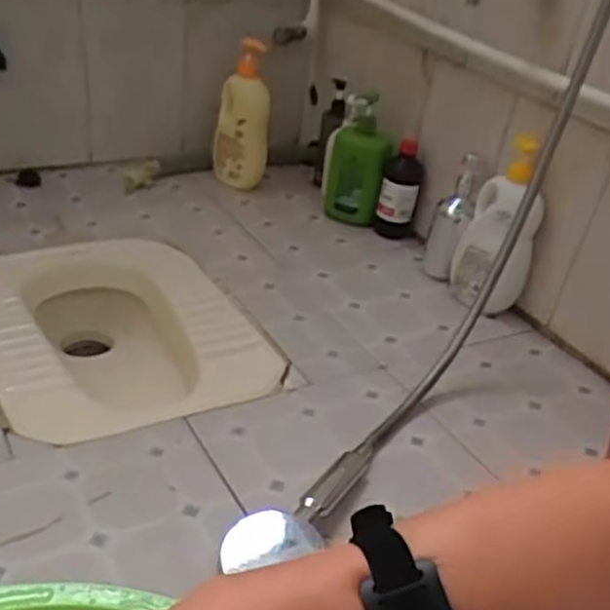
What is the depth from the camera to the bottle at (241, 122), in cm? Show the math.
Opposite edges: (247, 36), (237, 189)
Actual size across the view: about 28.8 cm
Size in pixels = sqrt((247 - 237)^2 + (189 - 36)^2) = 153 px
Focal length: about 720 px
Depth = focal length * actual size / size in pixels = 720 * 28.8 / 153 = 135.5 cm
